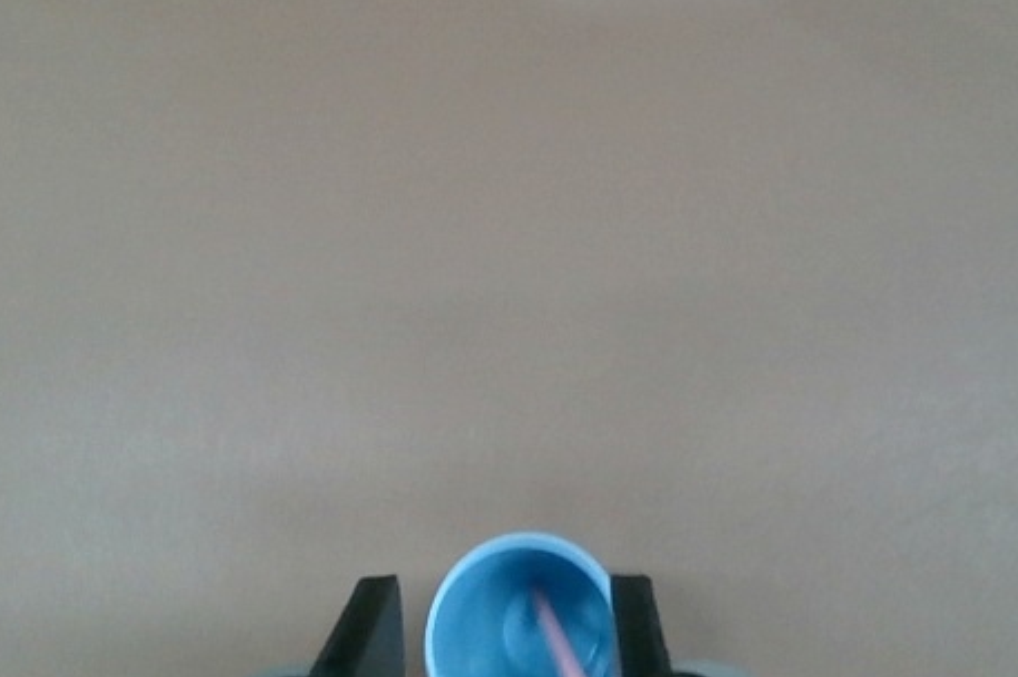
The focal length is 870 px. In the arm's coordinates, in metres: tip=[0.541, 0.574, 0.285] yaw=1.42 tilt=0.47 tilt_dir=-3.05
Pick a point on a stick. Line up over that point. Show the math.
Stick: pixel (569, 669)
Where the gripper would land: (605, 614)
Gap right in the picture: about -0.013 m
Gap up in the picture: about -0.022 m
Picture right, in the arm's axes = (cos(yaw), sin(yaw)) = (cos(1.42), sin(1.42)) = (0.150, 0.989)
Picture up, in the arm's axes = (-sin(yaw), cos(yaw)) = (-0.989, 0.150)
Move = gap right * picture right + gap up * picture up = -0.013 * (0.150, 0.989) + (-0.022) * (-0.989, 0.150) = (0.020, -0.016) m
Goal = tip + move = (0.541, 0.574) + (0.020, -0.016) = (0.561, 0.558) m
Length of the move = sqrt(0.020^2 + (-0.016)^2) = 0.026 m
Lined up before moving (within 0.02 m)? 0.026 >= 0.02, so no
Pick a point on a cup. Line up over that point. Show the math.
Cup: pixel (486, 660)
Where the gripper would land: (605, 614)
Gap right in the picture: about -0.050 m
Gap up in the picture: about -0.019 m
Picture right, in the arm's axes = (cos(yaw), sin(yaw)) = (cos(1.42), sin(1.42)) = (0.150, 0.989)
Picture up, in the arm's axes = (-sin(yaw), cos(yaw)) = (-0.989, 0.150)
Move = gap right * picture right + gap up * picture up = -0.050 * (0.150, 0.989) + (-0.019) * (-0.989, 0.150) = (0.011, -0.052) m
Goal = tip + move = (0.541, 0.574) + (0.011, -0.052) = (0.552, 0.522) m
Length of the move = sqrt(0.011^2 + (-0.052)^2) = 0.053 m
Lined up before moving (within 0.02 m)? 0.053 >= 0.02, so no
